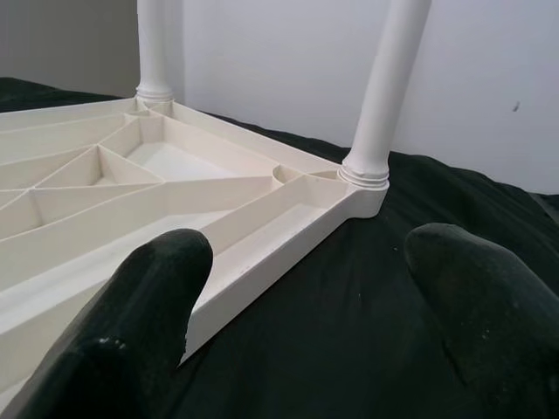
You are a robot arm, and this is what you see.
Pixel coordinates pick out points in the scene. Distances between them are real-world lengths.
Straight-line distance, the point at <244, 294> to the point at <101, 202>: 0.14 metres.
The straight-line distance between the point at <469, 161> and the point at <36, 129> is 0.50 metres.
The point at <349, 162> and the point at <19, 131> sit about 0.34 metres from each other.
